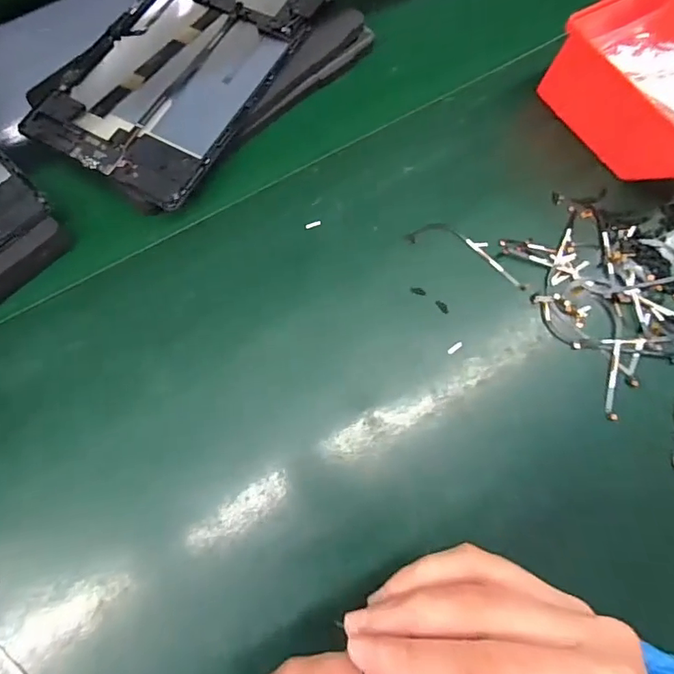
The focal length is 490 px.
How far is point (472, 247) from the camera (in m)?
0.34
